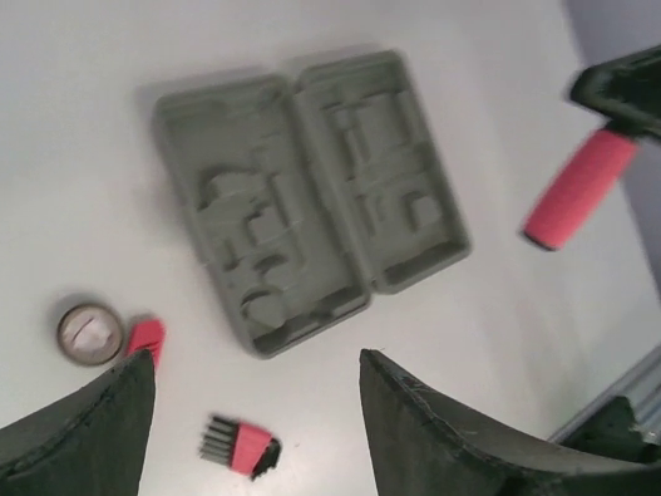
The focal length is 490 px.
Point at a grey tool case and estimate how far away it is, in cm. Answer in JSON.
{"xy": [316, 197], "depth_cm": 40.2}
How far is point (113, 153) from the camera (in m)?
0.347
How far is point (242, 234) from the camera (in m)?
0.372
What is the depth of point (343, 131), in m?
0.418
